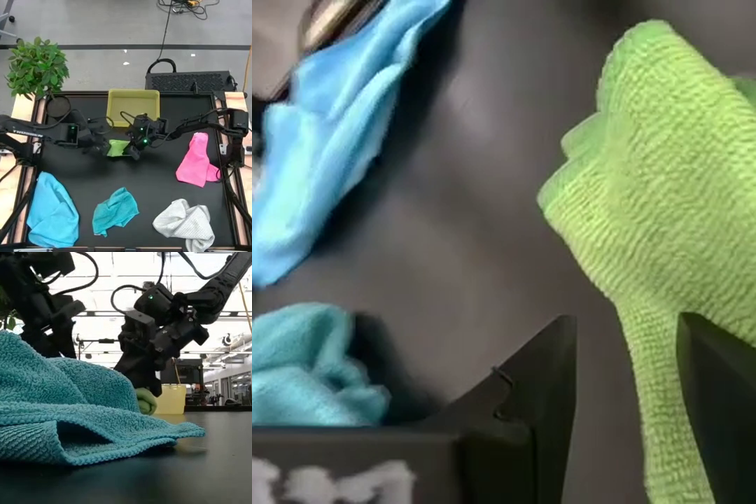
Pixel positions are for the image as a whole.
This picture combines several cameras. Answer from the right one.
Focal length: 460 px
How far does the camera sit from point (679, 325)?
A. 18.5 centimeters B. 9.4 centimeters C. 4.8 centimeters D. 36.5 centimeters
B. 9.4 centimeters
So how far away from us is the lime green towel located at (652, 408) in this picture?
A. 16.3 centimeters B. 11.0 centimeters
B. 11.0 centimeters
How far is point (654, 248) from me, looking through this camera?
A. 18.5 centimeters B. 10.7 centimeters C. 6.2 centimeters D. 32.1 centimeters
B. 10.7 centimeters
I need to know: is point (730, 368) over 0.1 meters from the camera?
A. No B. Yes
A. No
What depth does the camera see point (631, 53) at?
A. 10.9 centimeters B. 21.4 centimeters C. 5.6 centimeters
A. 10.9 centimeters
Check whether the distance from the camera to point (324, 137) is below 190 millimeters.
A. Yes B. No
B. No
